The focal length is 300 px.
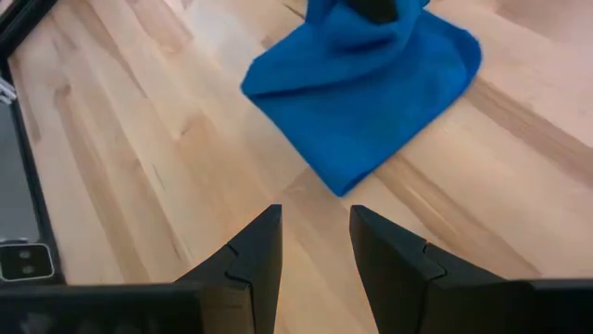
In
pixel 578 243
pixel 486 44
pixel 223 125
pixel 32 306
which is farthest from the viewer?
pixel 223 125

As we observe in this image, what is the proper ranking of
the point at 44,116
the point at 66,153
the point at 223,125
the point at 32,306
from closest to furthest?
1. the point at 32,306
2. the point at 223,125
3. the point at 66,153
4. the point at 44,116

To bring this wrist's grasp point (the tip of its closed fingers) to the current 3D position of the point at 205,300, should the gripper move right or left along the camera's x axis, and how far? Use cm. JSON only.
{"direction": "left", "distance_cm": 2.1}

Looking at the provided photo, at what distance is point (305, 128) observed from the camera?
25.2cm

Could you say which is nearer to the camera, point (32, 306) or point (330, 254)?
point (32, 306)

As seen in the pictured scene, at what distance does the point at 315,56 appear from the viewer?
0.26 meters

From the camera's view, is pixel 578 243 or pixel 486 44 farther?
pixel 486 44

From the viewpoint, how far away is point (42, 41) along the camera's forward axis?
1.614 feet

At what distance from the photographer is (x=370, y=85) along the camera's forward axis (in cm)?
23.9

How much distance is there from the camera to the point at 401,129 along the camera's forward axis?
0.22 metres

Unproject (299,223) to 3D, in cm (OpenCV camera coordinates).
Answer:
(0.3, 4.4, 23.5)

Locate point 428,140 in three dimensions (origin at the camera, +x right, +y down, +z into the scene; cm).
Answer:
(9.5, -1.8, 21.4)

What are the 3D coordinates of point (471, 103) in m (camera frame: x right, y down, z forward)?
(0.123, -0.044, 0.209)

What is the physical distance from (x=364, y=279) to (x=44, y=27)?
66.2 cm

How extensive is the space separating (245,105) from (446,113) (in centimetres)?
17.3

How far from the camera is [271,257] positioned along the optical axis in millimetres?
77

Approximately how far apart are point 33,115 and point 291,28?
0.41 m

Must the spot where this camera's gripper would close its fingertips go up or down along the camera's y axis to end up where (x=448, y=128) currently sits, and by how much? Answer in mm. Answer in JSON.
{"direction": "up", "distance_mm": 45}

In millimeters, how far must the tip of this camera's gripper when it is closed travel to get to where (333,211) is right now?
120

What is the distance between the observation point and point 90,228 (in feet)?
1.07

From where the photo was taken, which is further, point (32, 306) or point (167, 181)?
point (167, 181)

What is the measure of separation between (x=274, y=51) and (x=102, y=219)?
254 mm

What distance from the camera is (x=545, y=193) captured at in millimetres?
179

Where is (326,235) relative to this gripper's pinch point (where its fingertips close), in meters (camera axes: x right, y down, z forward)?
(0.013, 0.033, 0.115)

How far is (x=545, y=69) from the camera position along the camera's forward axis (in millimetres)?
196

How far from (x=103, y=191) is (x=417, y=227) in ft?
1.07

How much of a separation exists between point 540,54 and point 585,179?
0.284ft
